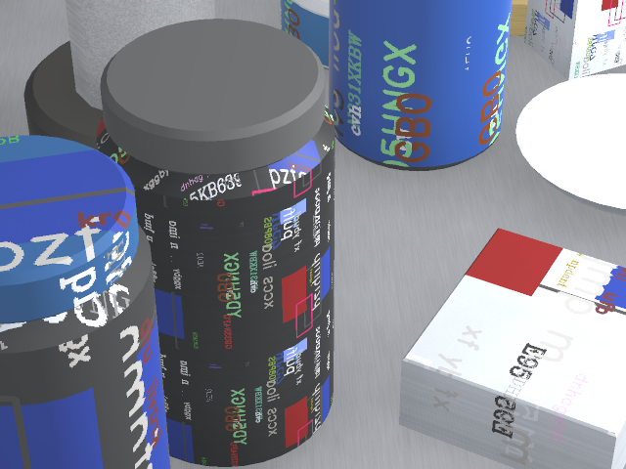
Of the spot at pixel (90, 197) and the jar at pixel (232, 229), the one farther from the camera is the jar at pixel (232, 229).
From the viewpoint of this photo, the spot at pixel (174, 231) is 0.426 metres away.
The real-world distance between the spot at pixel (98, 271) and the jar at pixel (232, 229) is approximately 0.084 metres.
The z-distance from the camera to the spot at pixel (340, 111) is 0.622 metres.
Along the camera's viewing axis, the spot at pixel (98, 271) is 0.345 metres out.
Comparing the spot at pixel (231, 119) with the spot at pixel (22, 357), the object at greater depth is the spot at pixel (231, 119).
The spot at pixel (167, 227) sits 0.426 metres from the camera.
